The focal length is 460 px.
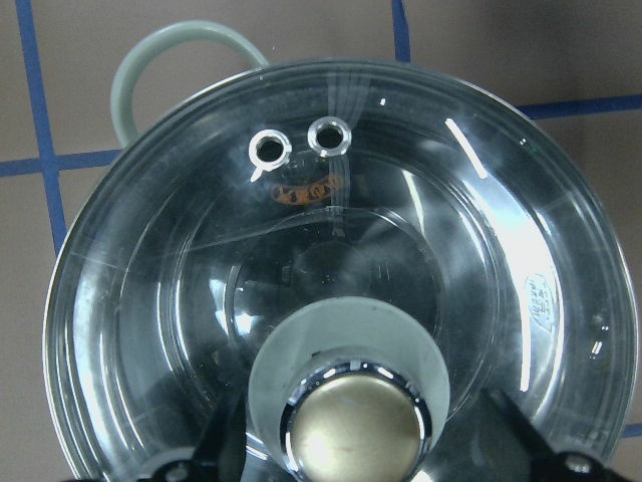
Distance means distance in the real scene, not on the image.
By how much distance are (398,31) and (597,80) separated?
138mm

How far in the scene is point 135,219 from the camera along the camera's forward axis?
19.4 cm

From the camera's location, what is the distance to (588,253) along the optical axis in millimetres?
188

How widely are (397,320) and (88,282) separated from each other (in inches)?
4.89

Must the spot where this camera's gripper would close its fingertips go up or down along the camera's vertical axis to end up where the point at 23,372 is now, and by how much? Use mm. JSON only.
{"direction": "down", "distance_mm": 36}

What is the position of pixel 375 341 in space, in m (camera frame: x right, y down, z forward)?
(0.017, 0.034, 0.153)

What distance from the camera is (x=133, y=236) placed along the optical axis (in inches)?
7.72

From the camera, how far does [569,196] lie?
0.18 metres

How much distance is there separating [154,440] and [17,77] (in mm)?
256

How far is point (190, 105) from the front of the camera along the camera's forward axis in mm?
181

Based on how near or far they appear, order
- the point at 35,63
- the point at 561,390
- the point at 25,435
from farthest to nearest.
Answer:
the point at 25,435
the point at 35,63
the point at 561,390

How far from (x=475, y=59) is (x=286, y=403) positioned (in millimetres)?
265

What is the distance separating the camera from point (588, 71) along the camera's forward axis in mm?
311

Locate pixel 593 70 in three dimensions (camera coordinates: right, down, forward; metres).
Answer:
(0.180, -0.114, 0.311)

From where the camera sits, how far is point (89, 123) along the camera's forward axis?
0.31 metres

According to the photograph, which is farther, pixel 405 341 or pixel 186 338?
pixel 186 338

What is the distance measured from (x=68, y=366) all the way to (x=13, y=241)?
0.18m

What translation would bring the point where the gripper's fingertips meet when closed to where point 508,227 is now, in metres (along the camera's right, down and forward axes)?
(0.070, -0.064, 0.048)

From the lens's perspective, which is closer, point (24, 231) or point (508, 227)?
point (508, 227)

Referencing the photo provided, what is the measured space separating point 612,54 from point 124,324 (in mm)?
341

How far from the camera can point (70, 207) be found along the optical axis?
31.8cm

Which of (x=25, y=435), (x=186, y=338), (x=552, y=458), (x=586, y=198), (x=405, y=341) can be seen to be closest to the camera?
(x=552, y=458)

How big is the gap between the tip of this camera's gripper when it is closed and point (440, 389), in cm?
2.9

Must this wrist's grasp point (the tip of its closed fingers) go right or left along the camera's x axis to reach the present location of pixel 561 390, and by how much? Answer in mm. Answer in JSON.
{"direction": "right", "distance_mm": 93}

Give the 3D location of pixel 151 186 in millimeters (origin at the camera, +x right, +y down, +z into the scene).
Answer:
(-71, -22, 190)

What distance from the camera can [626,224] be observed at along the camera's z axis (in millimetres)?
324

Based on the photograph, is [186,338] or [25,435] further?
[25,435]
